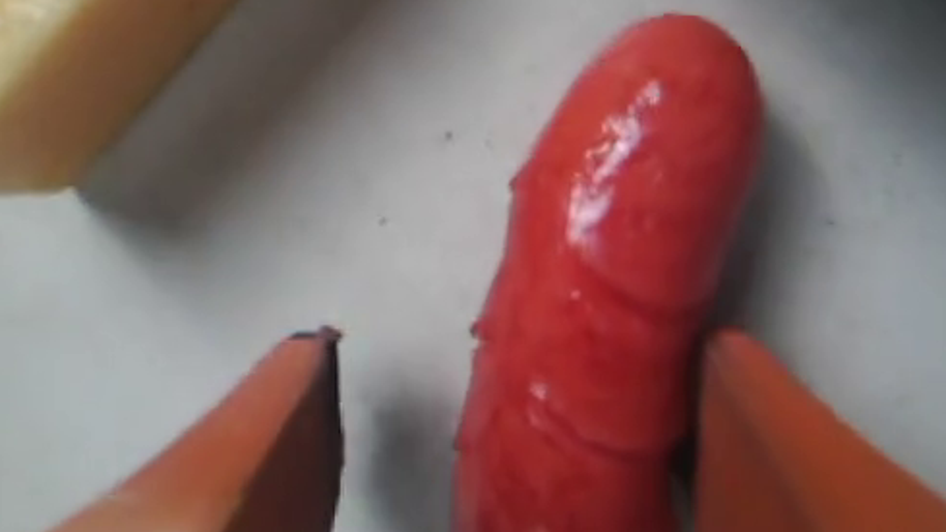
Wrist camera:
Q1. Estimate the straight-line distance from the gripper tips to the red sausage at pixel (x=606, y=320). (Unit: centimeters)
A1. Looks like 2.2 centimeters.

